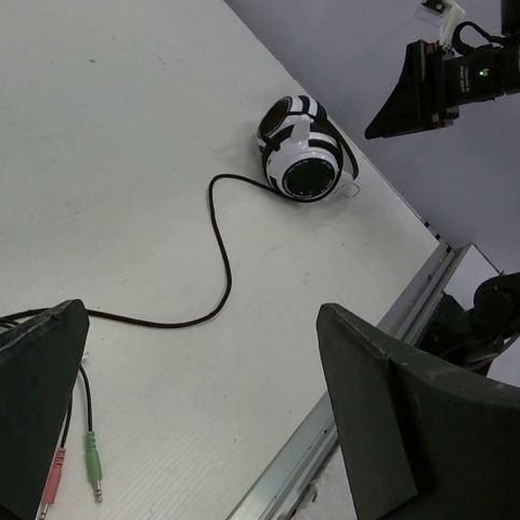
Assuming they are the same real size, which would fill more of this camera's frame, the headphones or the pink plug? the pink plug
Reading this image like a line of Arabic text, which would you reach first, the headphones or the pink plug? the headphones
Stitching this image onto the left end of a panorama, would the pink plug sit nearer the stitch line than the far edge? no
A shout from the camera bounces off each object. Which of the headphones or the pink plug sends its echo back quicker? the pink plug
